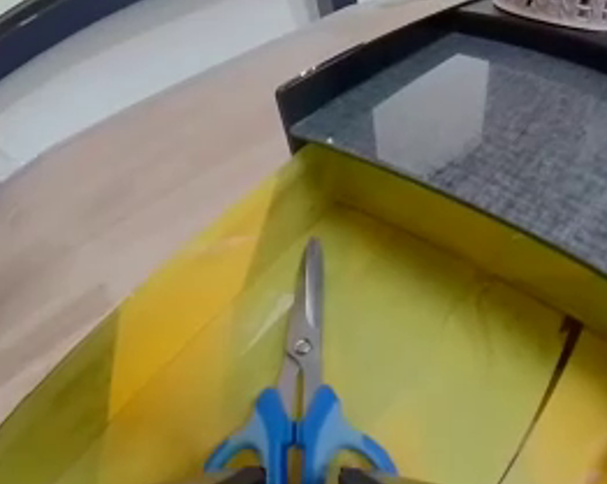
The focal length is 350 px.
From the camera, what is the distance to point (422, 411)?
11.7 cm

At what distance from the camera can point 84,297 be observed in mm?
205

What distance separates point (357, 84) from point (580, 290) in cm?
13.4

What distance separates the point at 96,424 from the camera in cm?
13.0

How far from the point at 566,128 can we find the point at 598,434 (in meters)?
0.120

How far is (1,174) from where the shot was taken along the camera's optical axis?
0.664 meters

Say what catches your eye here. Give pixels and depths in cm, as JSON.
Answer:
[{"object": "yellow container", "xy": [483, 332], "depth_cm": 13.1}, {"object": "black box", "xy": [578, 170], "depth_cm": 10.7}]

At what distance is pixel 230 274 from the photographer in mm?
160

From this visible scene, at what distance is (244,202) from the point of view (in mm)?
154

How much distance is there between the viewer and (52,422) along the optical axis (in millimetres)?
113

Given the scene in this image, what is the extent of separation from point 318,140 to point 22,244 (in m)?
0.299

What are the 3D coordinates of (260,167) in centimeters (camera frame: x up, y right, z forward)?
(5.4, -3.1, 25.5)

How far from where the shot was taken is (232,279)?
0.162 meters

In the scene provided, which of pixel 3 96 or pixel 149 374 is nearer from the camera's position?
pixel 149 374

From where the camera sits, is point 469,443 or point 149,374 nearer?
point 469,443

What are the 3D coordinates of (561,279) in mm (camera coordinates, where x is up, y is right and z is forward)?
(-11, 95, 111)

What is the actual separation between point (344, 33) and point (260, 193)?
1.305ft

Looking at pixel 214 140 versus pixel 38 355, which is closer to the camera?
pixel 38 355
